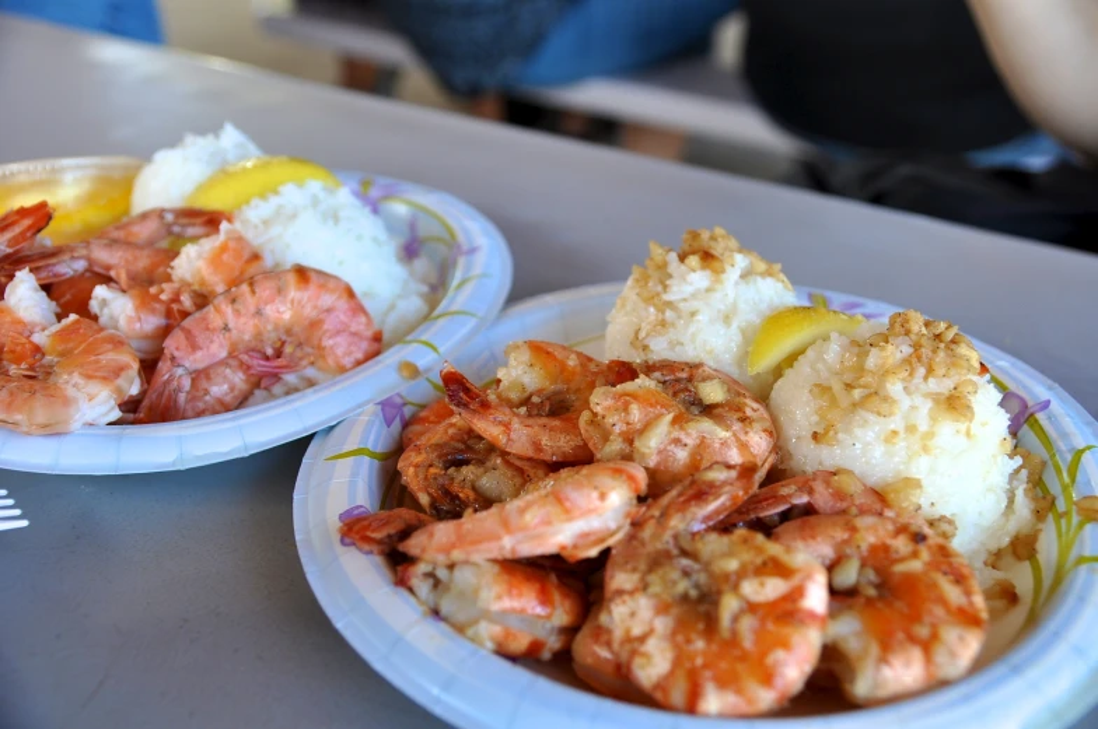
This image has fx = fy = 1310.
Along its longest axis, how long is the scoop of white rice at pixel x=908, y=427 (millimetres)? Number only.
78

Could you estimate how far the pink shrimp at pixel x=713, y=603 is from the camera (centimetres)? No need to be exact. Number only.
30

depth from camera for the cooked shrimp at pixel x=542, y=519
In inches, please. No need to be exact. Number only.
12

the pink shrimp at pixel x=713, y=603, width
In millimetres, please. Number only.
54

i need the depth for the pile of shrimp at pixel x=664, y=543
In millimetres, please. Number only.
316

